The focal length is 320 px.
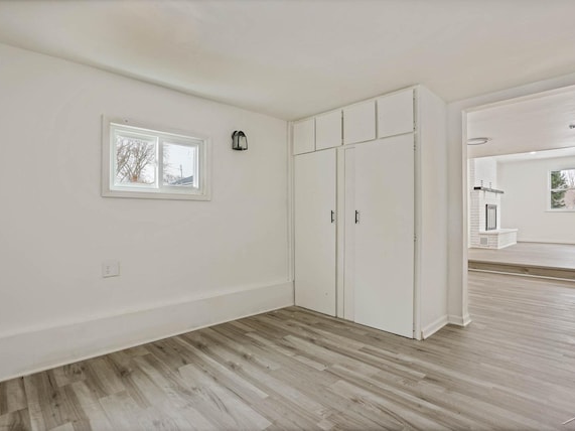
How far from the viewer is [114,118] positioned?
283 centimetres

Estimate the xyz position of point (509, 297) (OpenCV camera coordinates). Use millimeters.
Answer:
(3046, 1127, 4343)

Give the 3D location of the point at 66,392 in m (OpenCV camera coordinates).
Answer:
(-1.42, 1.14, 2.15)

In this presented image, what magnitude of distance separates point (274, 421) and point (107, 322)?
5.64 ft

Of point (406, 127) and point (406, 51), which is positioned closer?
point (406, 51)

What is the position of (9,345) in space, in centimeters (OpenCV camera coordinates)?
(-195, 91, 235)

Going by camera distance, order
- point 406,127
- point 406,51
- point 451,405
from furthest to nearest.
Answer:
point 406,127 > point 406,51 > point 451,405

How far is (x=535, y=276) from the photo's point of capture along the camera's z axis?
567 cm

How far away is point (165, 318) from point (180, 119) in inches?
75.8

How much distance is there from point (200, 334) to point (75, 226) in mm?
1457

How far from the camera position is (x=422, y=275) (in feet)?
9.73

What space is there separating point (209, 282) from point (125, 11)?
8.00 feet

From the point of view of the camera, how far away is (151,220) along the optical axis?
3.06 meters

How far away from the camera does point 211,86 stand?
307 centimetres

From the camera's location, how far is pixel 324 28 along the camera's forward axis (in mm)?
2102

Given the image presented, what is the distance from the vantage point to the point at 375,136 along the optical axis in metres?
3.27

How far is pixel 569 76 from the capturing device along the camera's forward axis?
2.72 meters

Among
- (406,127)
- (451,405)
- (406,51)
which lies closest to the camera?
(451,405)

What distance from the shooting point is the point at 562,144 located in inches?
230

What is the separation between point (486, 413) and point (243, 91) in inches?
124

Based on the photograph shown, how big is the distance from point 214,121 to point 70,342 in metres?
2.38

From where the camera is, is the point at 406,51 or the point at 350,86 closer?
the point at 406,51

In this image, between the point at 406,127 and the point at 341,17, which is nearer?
the point at 341,17
